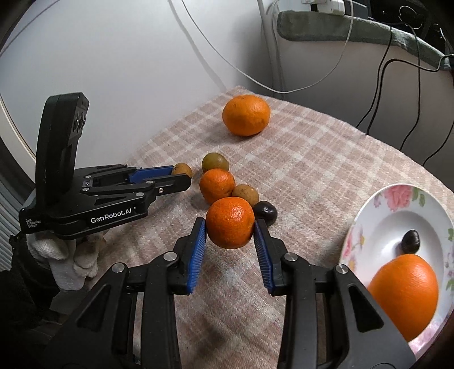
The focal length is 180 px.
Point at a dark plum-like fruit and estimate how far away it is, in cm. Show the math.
Pixel: (265, 211)
Edge pixels: (254, 204), (276, 219)
Size in the image = √((276 - 254)² + (219 - 204)²) = 27 px
True size ≈ 2.5 cm
Depth = focal length × true size / size in the image = 180 × 2.5 / 27 = 16.7 cm
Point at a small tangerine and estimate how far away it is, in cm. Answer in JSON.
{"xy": [229, 223], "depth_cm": 10.7}
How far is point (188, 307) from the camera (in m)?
0.12
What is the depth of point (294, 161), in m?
0.21
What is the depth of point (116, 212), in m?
0.10
